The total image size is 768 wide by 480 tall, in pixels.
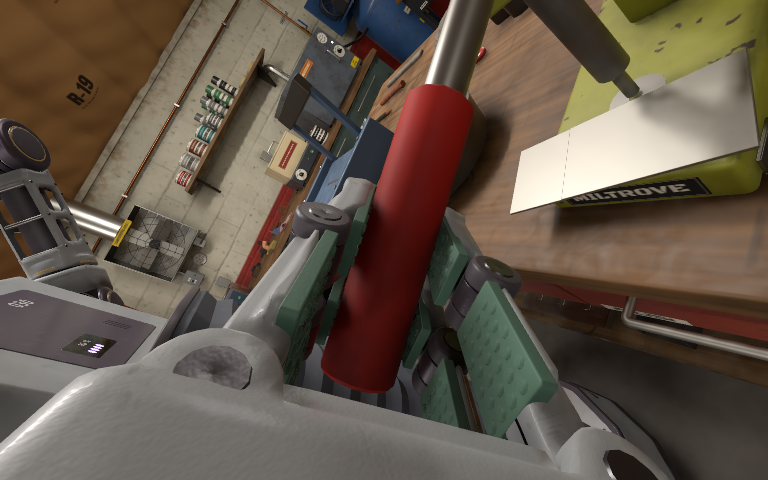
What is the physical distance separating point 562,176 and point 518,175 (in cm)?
5.5

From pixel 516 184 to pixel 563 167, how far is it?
0.051m

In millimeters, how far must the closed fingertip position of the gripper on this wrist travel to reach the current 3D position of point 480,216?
334

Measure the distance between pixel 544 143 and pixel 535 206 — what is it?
0.248 ft

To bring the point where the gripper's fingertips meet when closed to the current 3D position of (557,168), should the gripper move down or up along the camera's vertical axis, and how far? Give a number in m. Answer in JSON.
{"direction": "up", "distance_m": 0.077}

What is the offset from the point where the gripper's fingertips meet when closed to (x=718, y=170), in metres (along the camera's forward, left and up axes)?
(0.067, -0.207, 0.053)

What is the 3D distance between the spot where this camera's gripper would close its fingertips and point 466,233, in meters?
0.034

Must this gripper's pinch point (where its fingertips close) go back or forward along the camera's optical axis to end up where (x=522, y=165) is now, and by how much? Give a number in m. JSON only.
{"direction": "forward", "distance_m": 0.210}

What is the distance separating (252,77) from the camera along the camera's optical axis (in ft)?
8.527

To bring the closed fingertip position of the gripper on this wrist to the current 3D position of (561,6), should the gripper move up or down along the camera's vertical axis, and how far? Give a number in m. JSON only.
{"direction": "up", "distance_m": 0.165}

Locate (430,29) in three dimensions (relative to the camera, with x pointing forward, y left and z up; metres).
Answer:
(2.744, -0.405, 1.835)

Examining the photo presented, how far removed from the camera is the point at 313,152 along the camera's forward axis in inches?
91.01

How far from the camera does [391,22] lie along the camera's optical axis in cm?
267.3

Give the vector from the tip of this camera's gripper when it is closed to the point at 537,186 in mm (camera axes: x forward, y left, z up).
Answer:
(179, -149, 62)

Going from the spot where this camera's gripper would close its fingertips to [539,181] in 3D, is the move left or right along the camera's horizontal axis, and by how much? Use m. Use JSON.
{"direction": "right", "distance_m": 0.151}

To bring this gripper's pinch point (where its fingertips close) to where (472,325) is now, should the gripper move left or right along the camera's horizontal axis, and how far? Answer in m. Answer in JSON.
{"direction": "right", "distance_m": 0.023}

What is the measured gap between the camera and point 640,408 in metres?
0.893

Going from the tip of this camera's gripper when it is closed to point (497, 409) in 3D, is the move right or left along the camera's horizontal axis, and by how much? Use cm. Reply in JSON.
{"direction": "right", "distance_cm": 2.2}

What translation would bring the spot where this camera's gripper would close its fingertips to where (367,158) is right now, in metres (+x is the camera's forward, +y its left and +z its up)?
(0.734, 0.047, 0.233)

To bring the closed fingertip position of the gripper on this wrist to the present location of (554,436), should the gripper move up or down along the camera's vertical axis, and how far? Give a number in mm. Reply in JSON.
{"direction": "down", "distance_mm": 23}
